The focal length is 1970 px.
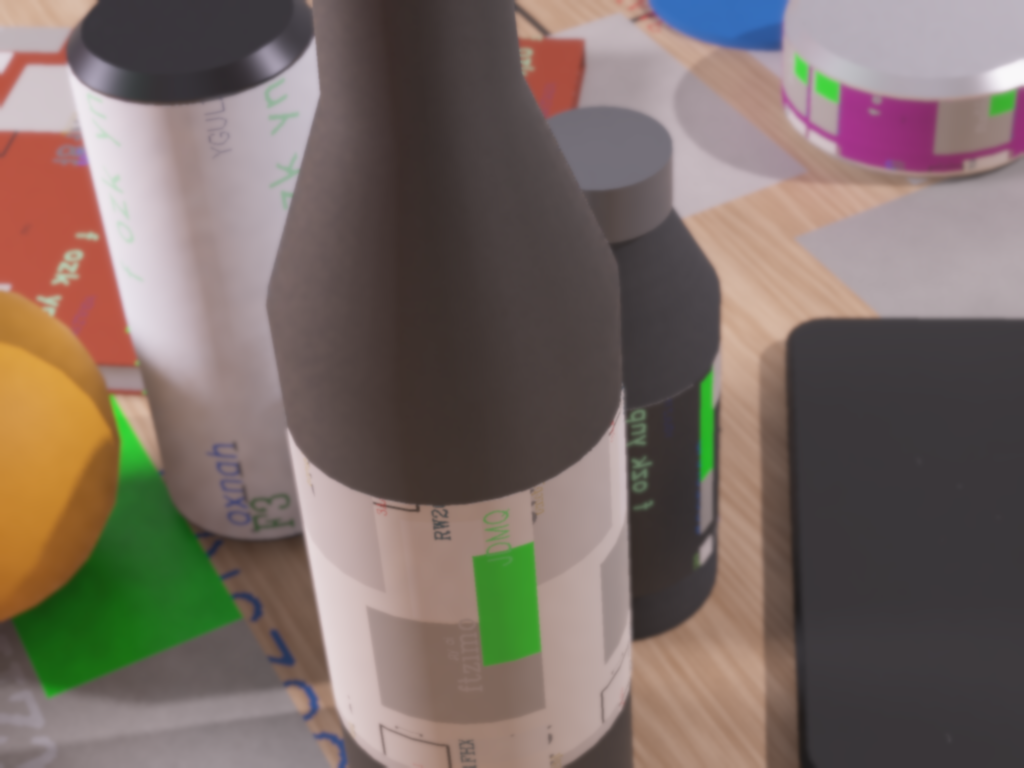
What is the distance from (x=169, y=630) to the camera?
1.527ft

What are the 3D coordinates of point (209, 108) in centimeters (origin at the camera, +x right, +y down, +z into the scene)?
(-6.1, -5.6, 40.0)

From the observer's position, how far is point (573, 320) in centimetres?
31.7

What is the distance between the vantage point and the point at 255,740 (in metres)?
0.439

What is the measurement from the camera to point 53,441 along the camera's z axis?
0.434 meters

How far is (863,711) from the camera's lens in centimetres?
42.5

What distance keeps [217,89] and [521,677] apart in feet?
0.443

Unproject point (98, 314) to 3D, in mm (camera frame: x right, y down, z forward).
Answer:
(-113, -19, 541)

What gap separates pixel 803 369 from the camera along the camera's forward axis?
511mm

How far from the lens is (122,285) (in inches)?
17.58

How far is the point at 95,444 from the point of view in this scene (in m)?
0.446

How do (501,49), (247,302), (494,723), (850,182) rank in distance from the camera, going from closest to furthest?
(501,49)
(494,723)
(247,302)
(850,182)

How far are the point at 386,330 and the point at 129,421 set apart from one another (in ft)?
0.756

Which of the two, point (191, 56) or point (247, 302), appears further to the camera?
point (247, 302)

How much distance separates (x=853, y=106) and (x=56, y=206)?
0.235 metres

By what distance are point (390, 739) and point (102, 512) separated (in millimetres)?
114

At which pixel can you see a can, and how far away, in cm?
[202, 230], 41.9 cm

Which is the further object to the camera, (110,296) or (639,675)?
(110,296)
